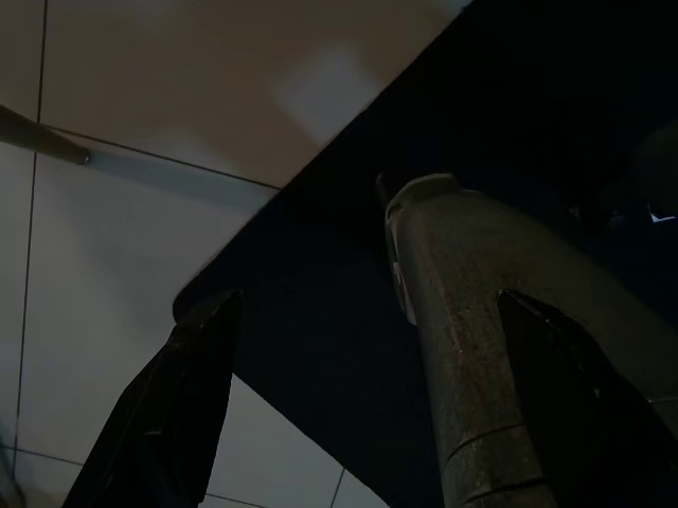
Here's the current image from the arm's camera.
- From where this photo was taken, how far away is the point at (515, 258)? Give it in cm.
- approx. 13.9 centimeters
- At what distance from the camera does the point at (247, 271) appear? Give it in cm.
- approx. 40.8 centimeters
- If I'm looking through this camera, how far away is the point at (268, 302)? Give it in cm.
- approx. 41.0 centimeters
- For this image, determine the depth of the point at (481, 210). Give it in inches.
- approx. 7.1 inches
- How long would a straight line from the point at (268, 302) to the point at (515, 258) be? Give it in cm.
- approx. 30.1 centimeters
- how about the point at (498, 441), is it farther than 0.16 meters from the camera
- no
